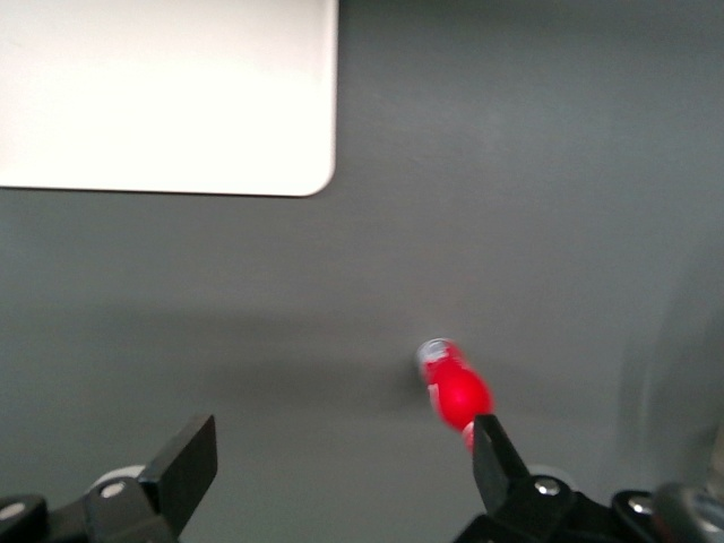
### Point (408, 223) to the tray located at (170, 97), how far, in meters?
About 0.275 m

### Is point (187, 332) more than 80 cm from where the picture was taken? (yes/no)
No

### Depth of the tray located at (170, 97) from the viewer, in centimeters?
About 43.3 cm

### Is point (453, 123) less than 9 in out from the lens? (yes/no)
No

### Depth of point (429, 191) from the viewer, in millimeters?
About 472 mm

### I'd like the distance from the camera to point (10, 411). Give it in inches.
About 18.8 in

